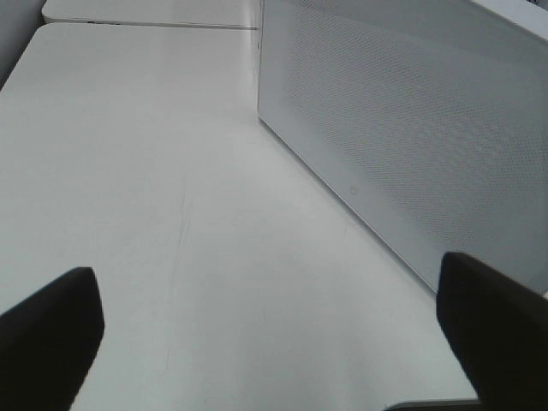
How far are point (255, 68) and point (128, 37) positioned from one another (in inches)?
8.27

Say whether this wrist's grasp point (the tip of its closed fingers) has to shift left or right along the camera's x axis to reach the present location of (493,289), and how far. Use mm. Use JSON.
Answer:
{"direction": "right", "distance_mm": 50}

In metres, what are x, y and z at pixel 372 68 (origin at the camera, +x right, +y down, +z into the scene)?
(0.080, -0.094, 0.337)

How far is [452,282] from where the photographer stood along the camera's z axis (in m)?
0.113

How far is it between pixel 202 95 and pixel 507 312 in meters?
0.517

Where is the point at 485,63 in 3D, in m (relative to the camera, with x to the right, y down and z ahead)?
(0.129, -0.074, 0.258)

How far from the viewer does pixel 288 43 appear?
41.7cm

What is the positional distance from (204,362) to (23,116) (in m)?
0.389

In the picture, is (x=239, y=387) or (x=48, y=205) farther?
(x=48, y=205)

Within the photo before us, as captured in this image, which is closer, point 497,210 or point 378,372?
point 497,210

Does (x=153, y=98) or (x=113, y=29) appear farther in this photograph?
(x=113, y=29)

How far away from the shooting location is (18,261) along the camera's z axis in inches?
15.33

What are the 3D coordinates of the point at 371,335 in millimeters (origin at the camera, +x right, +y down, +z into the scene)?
(83, 124, 355)

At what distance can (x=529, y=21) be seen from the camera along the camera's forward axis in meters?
0.236

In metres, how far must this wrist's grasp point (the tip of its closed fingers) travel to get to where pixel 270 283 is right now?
0.269

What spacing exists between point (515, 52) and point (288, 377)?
0.271m

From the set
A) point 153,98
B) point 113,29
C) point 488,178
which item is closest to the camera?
point 488,178

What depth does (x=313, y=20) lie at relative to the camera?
0.372m

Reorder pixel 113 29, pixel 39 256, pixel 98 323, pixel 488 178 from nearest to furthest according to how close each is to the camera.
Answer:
pixel 98 323 < pixel 488 178 < pixel 39 256 < pixel 113 29

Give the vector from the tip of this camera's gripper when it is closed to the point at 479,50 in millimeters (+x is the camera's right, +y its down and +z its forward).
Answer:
(125, -114, 137)

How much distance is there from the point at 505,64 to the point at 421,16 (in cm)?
6.5

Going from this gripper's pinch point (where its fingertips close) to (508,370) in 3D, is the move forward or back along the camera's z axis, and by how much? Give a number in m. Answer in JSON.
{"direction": "back", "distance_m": 0.029}

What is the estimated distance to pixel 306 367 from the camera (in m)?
0.336

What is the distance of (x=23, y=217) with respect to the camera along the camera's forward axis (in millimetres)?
422

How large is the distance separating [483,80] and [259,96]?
0.286 meters

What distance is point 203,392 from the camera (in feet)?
1.052

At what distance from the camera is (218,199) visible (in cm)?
44.6
